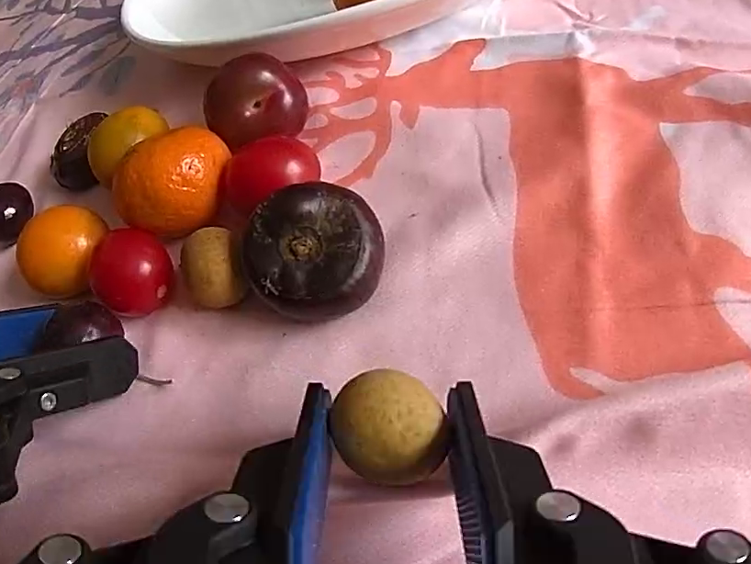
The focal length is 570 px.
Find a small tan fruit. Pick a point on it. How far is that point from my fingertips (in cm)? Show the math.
Where the fingertips would meet: pixel (398, 414), depth: about 12.9 cm
Small tan fruit: pixel (388, 427), depth: about 10.7 cm
Forward = object depth - fingertip depth = 10.7 - 12.9 = -2.2 cm
Right of the fingertips: about -0.2 cm
Down from the fingertips: about -0.4 cm
Straight-line distance = sqrt(forward^2 + right^2 + down^2) = sqrt((-2.2)^2 + (-0.2)^2 + (-0.4)^2) = 2.2 cm
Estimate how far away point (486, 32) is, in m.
0.231
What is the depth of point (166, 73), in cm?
28.0
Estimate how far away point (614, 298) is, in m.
0.147
